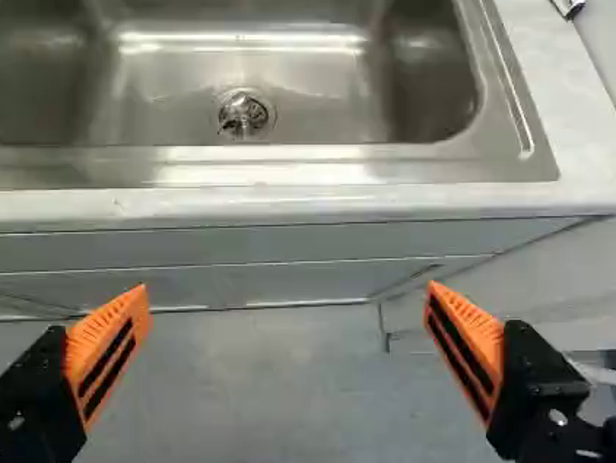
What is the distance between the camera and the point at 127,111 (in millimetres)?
544

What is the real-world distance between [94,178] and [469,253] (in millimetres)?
495

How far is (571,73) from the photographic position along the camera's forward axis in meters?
0.391

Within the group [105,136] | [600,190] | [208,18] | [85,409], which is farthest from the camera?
[208,18]

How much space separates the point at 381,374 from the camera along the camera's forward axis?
107.3 centimetres

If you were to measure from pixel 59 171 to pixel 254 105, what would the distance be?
14.06 inches

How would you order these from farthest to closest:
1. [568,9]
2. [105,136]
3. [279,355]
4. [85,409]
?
[279,355] > [105,136] > [568,9] > [85,409]

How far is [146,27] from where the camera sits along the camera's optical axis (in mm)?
571

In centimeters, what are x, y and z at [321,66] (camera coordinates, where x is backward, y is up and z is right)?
(-62.7, 30.3, 2.4)

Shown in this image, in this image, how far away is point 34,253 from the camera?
0.366 meters

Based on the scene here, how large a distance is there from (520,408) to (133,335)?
157 millimetres

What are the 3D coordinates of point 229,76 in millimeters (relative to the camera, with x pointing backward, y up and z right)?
(-594, 274, -139)

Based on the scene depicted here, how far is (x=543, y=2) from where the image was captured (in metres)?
0.426

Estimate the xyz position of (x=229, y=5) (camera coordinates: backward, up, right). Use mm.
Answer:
(-572, 391, -135)

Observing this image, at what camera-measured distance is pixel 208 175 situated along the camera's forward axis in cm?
30.6

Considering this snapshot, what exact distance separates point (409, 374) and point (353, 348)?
0.582 feet

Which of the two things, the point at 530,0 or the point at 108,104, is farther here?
the point at 108,104

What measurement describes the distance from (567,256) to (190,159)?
47.3 cm

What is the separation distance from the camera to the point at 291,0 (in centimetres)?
57.9

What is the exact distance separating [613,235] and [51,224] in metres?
0.577

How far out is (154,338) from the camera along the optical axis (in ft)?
3.303

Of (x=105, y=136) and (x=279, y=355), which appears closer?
(x=105, y=136)

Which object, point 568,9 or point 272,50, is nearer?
point 568,9
